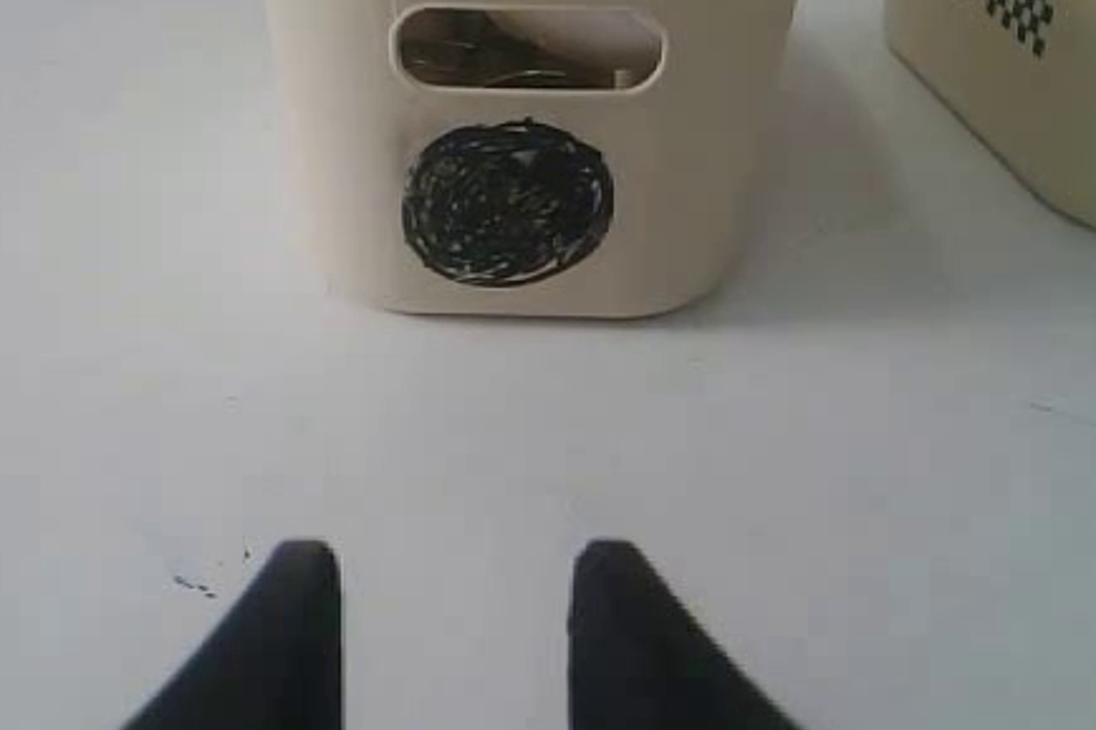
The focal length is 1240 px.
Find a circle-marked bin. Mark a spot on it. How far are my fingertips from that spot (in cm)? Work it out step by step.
Where the fingertips would meet: pixel (458, 628), depth ≈ 12.0 cm
Circle-marked bin: pixel (453, 200), depth ≈ 39.0 cm
Forward = object depth - fingertip depth = 39.0 - 12.0 = 27.0 cm
Right of the fingertips ≈ 0.2 cm
Down from the fingertips ≈ -6.2 cm
Straight-line distance = √(forward² + right² + down²) = √(27.0² + 0.2² + (-6.2)²) = 27.7 cm
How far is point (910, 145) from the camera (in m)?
0.542
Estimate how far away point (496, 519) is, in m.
0.353
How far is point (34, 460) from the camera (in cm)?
37.2
